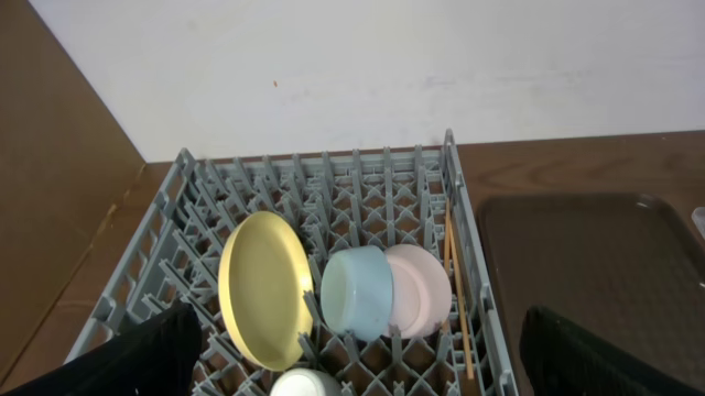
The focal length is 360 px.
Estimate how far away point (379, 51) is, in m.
0.602
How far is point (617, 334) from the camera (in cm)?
44.9
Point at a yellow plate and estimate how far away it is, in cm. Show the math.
Pixel: (266, 281)
Opposite edges: (265, 211), (265, 366)
Size in pixels = 366 - 211 = 155 px
True size ~ 17.5 cm
Depth = focal length * true size / size in pixels = 360 * 17.5 / 155 = 40.6 cm
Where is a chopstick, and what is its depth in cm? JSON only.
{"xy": [448, 224], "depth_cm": 56.9}
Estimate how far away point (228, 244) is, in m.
0.374
